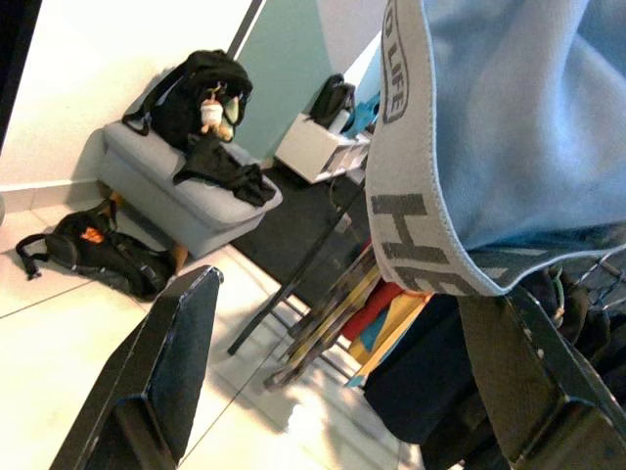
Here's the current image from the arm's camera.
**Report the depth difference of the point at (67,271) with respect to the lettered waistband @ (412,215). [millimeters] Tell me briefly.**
916 mm farther.

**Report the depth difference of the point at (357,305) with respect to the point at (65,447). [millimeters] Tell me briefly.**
945 mm farther.

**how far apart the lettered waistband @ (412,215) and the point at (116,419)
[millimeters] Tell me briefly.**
Just about 67 mm.

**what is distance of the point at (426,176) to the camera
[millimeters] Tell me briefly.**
81 mm or so.

